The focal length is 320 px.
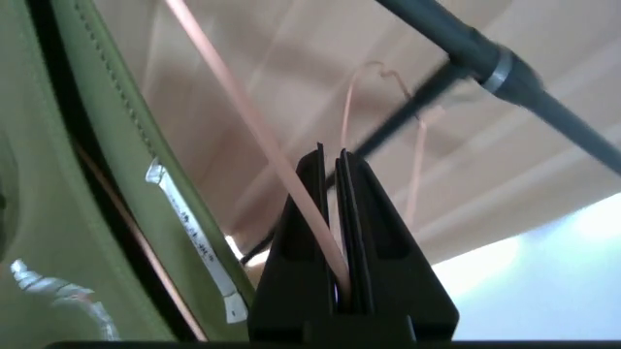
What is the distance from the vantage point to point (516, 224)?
2.959ft

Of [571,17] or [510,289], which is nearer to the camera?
[571,17]

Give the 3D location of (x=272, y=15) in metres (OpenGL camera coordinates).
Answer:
(-0.060, 0.265, -0.524)

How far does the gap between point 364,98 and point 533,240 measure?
65.7 cm

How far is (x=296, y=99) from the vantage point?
0.688 meters

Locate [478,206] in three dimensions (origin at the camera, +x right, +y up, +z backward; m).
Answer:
(0.484, -0.092, -0.889)

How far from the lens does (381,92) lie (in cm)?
68.6

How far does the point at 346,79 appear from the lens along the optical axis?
0.644 m

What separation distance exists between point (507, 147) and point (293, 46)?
0.558 meters

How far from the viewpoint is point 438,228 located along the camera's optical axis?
1007 mm

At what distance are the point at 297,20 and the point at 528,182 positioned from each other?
693mm

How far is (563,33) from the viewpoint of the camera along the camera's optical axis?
55.0 cm

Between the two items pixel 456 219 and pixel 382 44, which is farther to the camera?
pixel 456 219

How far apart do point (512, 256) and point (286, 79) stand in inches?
32.84

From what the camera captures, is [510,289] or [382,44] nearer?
[382,44]

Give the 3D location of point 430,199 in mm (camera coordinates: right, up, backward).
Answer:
(357, -75, -920)

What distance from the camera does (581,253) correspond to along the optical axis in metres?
0.799

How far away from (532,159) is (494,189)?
12.4cm

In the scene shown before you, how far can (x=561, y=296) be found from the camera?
0.807m

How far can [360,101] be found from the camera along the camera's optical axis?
27.79 inches

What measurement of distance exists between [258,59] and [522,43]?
1.610 feet
